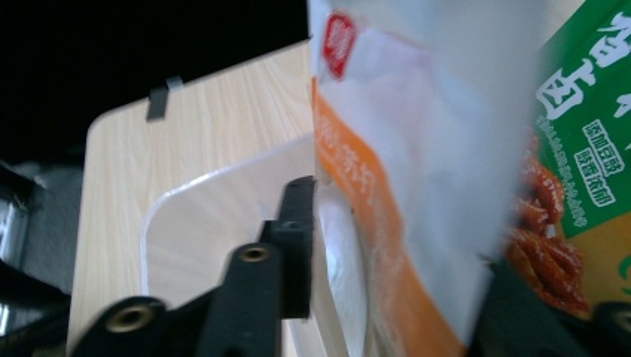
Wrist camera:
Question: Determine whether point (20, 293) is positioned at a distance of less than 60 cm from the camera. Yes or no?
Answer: Yes.

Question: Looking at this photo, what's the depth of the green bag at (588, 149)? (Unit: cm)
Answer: Roughly 13.3 cm.

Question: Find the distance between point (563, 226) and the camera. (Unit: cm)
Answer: Roughly 13.5 cm.

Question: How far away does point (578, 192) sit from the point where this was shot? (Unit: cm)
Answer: Roughly 13.2 cm.

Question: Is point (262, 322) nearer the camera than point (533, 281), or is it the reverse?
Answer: Point (262, 322).

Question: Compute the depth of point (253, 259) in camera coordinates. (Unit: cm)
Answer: Roughly 6.8 cm.

